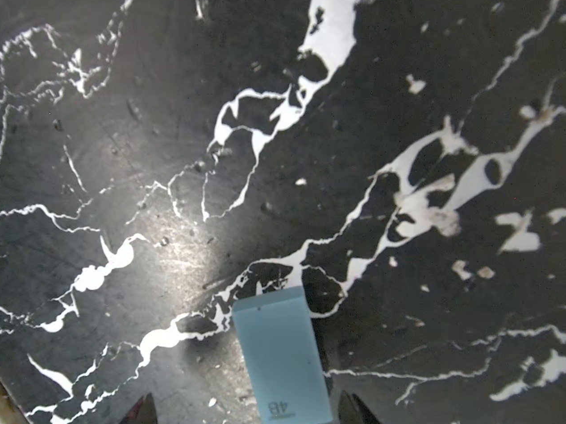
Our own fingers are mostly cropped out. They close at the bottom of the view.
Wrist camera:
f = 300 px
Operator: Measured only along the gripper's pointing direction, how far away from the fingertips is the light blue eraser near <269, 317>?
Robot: 14 mm from the fingertips.
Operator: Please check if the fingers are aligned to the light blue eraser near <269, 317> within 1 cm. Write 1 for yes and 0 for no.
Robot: 0
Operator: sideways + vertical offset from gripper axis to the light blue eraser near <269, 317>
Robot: Move the gripper 6 mm right and 23 mm up.
